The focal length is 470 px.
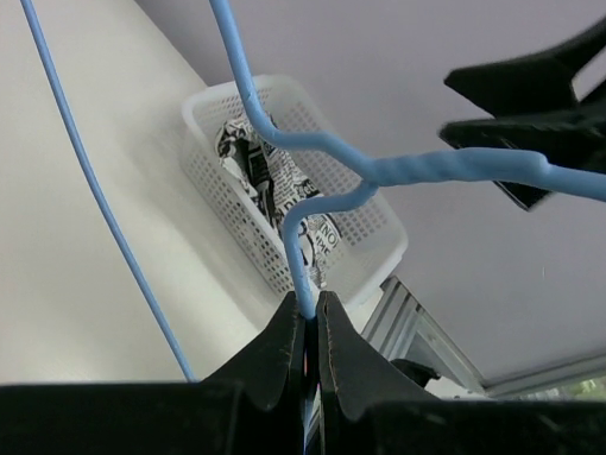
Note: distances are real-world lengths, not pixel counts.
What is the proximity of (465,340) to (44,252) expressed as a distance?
0.71 metres

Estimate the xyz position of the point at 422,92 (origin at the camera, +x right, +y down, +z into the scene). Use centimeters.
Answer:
(17.4, -19.7, 68.0)

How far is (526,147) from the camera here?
0.942 ft

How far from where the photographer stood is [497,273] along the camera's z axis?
2.502ft

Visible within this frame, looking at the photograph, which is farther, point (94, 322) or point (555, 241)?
point (555, 241)

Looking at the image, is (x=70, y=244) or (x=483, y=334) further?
(x=483, y=334)

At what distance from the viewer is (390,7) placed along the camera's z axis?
2.125ft

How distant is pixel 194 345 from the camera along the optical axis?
552mm

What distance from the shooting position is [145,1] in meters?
0.82

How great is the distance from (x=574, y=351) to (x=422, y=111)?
47.7 cm

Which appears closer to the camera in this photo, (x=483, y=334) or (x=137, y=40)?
(x=137, y=40)

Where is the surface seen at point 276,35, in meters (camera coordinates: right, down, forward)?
(-0.042, -0.304, 0.744)

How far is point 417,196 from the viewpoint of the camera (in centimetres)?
76.5

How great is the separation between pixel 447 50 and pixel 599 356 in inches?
21.47

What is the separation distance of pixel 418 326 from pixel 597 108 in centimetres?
61.2

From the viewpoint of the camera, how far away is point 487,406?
0.03 m

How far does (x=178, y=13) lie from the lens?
0.81 metres
